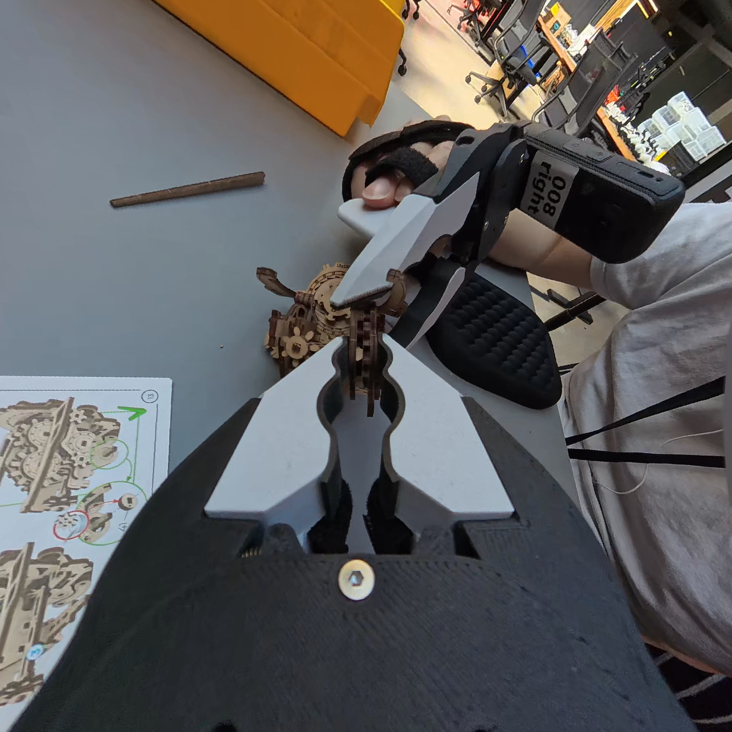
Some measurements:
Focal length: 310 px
Input: Which is the more distant of the plain grey table at x=119, y=257 and the printed instruction sheet at x=59, y=455?
Output: The plain grey table
Input: Which is the more distant of pixel x=32, y=492 and the thin brown wooden stick at x=188, y=189?
Output: The thin brown wooden stick at x=188, y=189
Input: Which is the more distant of pixel x=417, y=509 and the yellow bin at x=285, y=51?
Output: The yellow bin at x=285, y=51
Input: Which is the more distant of pixel x=18, y=77 and pixel x=313, y=357?
Output: Pixel x=18, y=77
